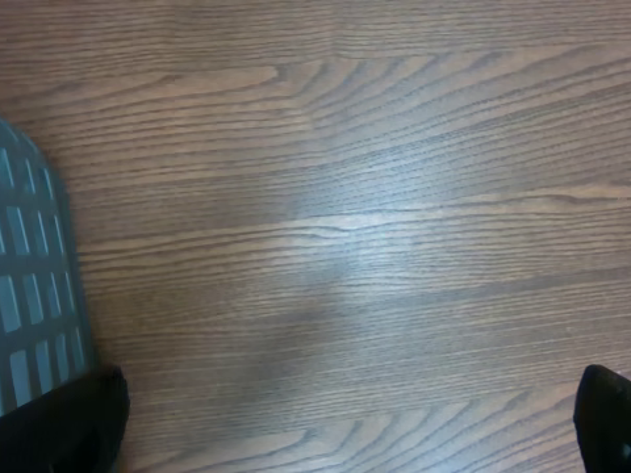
Question: The grey basket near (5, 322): still ahead of the fingertips after they advance 200 millimeters in the direction they face? (yes/no)
Answer: no

Question: How far to the left or right of where the gripper is pointing is the grey basket?
Answer: left by 158 millimeters

